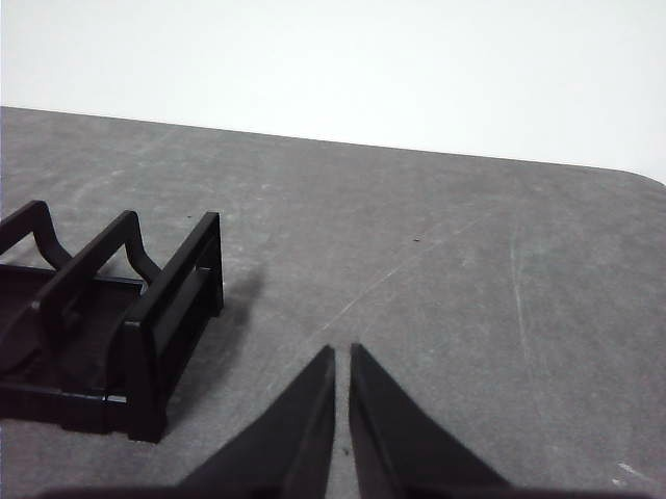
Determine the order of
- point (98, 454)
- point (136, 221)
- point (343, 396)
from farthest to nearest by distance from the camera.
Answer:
1. point (136, 221)
2. point (343, 396)
3. point (98, 454)

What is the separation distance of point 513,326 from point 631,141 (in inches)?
19.28

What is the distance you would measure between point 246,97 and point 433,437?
0.68 meters

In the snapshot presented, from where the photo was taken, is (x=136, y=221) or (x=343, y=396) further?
(x=136, y=221)

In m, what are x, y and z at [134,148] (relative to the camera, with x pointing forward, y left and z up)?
(0.611, 0.268, 0.130)

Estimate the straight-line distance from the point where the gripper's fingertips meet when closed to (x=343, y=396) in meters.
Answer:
0.17

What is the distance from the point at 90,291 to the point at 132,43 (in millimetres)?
469

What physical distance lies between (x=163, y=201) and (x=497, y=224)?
356 millimetres

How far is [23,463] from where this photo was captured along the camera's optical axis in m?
0.23

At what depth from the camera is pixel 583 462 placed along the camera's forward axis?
259 mm

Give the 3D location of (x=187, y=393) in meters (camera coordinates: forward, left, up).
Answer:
(0.275, 0.090, -0.085)

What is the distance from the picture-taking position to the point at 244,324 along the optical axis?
1.088ft

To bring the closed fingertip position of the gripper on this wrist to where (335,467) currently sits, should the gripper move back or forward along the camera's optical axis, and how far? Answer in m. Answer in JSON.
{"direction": "forward", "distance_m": 0.120}

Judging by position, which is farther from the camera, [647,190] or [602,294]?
[647,190]

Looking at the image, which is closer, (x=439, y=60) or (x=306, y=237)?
(x=306, y=237)

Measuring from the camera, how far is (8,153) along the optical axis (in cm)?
55.8

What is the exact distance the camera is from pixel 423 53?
645 mm

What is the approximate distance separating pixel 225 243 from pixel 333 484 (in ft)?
0.81

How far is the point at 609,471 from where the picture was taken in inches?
10.04

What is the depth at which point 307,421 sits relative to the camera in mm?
83

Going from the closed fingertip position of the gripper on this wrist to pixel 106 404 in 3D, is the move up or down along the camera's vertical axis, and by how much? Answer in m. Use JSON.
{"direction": "down", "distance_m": 0.051}

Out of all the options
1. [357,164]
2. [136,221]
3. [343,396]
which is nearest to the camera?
[343,396]

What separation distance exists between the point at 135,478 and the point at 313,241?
0.26 m

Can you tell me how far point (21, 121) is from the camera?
660mm

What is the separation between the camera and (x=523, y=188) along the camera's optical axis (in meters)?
0.61

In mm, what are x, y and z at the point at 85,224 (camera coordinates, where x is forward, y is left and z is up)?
(432, 234, 22)

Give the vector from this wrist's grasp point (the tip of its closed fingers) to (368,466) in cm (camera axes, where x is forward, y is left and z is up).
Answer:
(-3.1, -0.4, -1.3)
